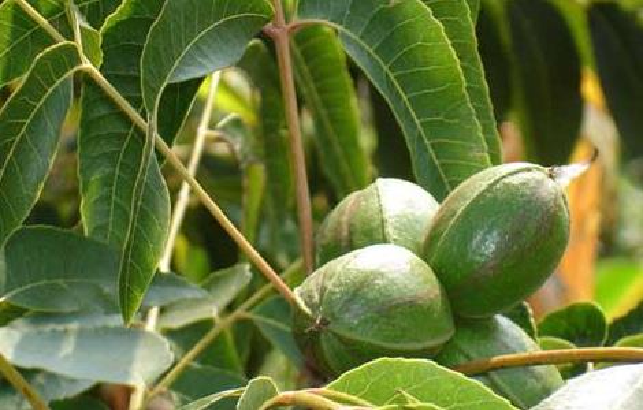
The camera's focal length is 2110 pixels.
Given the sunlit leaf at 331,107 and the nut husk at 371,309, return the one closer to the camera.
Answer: the nut husk
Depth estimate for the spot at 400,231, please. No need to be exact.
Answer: 562 mm
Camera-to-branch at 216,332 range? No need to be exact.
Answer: 643 mm
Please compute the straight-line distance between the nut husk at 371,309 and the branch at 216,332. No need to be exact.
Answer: 118 mm
